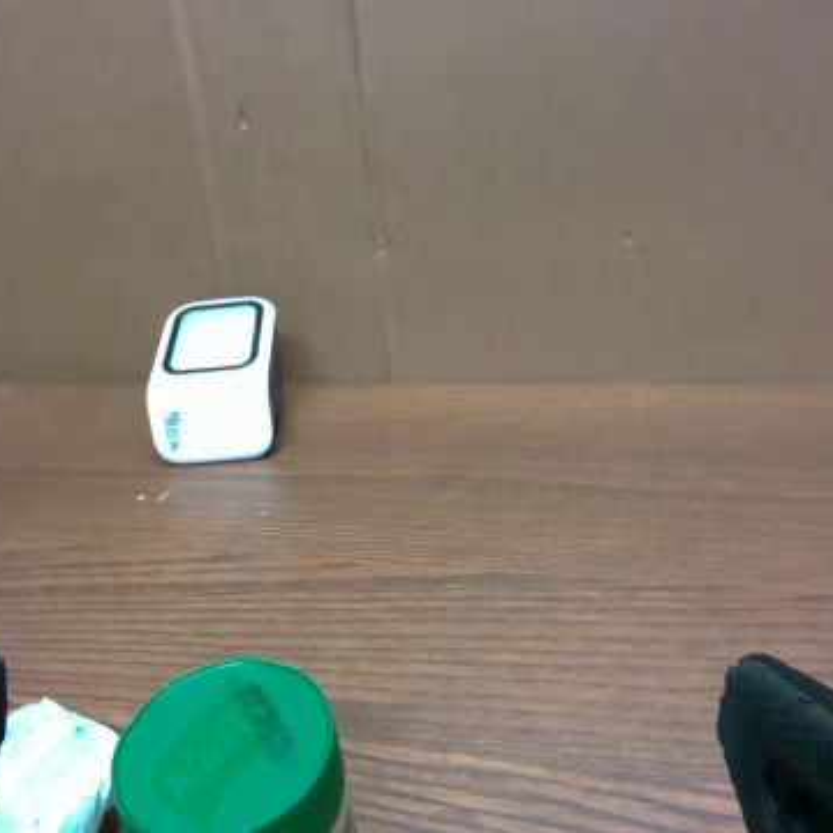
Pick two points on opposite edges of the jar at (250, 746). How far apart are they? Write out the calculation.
Physical size ≈ 6.6 cm
Opposite edges: (116, 746), (338, 746)
Apparent size = 338 - 116 = 222 px
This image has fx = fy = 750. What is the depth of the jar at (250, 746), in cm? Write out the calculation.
Distance = focal length * physical size / apparent size = 750 * 6.6 / 222 = 22.3 cm
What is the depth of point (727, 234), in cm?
53.7
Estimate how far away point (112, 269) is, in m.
0.690
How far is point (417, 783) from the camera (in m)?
0.292
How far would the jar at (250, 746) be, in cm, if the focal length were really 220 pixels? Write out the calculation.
Distance = focal length * physical size / apparent size = 220 * 6.6 / 222 = 6.5 cm
